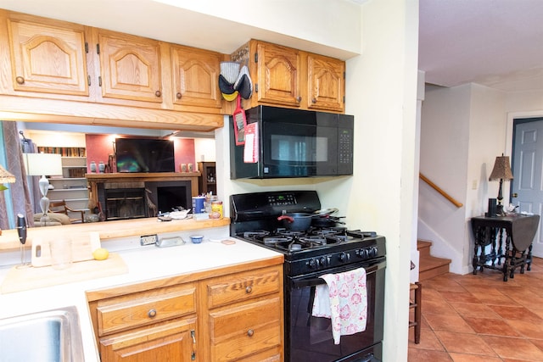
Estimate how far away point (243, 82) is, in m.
1.726
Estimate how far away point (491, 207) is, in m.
3.600
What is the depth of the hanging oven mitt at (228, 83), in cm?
179.2
